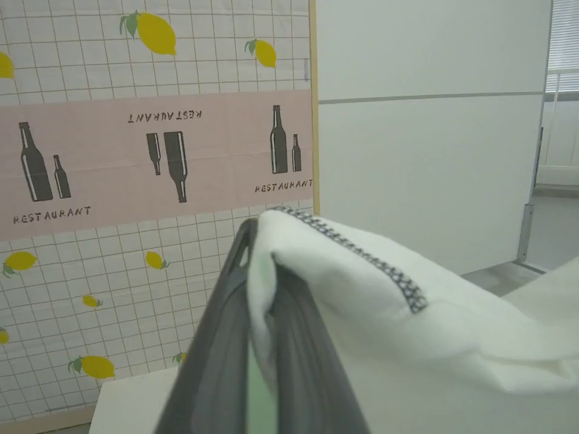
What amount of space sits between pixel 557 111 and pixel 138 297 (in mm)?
4020

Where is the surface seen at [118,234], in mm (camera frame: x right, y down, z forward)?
(-437, 44, 705)

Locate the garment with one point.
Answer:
(379, 301)

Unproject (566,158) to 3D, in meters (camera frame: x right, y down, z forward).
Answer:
(2.666, -0.564, 3.052)

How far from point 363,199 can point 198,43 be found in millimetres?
782

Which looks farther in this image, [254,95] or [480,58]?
[480,58]

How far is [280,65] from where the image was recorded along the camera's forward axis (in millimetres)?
743

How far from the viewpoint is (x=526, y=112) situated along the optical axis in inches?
53.25

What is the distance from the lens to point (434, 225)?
1333mm

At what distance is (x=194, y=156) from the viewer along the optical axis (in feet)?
2.37

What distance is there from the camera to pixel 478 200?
1.39 m

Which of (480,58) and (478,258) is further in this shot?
(478,258)

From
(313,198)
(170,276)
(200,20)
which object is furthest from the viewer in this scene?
(313,198)

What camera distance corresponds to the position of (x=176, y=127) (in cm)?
68.7

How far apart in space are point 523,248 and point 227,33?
167.9 cm

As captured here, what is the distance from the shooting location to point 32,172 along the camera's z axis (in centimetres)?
59.2

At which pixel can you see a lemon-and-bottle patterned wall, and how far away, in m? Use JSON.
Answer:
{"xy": [77, 150], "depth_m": 0.617}

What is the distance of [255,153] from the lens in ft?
2.56

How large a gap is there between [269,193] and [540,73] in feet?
4.40
